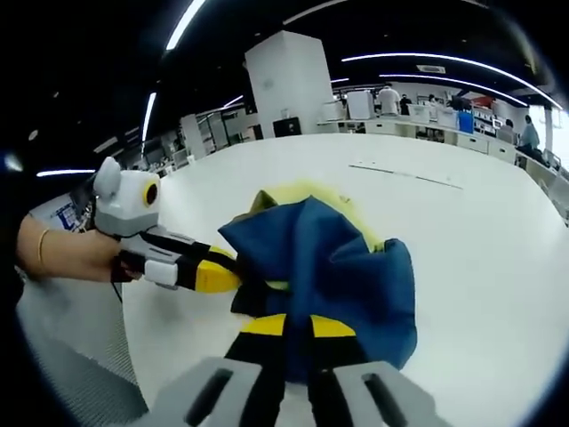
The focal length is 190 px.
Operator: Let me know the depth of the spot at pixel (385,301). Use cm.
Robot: About 11.7 cm.
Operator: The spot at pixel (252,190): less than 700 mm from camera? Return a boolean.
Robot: True
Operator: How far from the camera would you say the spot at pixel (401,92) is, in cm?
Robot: About 406.8 cm.
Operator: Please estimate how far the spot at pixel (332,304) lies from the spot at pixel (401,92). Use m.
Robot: About 6.856 m.
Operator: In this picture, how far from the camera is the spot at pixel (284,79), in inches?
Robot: About 85.7 in.
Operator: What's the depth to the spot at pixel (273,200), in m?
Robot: About 0.178 m.
